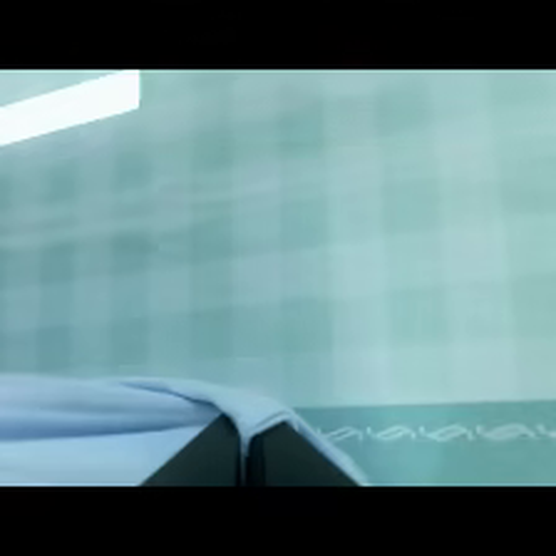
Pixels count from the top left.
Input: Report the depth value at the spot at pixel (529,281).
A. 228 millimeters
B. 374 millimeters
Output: B.
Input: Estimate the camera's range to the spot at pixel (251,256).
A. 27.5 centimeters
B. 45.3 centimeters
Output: B.
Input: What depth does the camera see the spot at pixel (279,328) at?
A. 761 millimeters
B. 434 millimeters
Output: B.
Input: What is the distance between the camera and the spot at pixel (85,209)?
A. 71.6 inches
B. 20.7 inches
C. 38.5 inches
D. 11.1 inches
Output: B.
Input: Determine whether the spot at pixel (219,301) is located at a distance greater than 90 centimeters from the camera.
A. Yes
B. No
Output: B.
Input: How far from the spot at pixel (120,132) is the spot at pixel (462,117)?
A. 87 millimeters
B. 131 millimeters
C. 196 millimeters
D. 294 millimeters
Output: D.
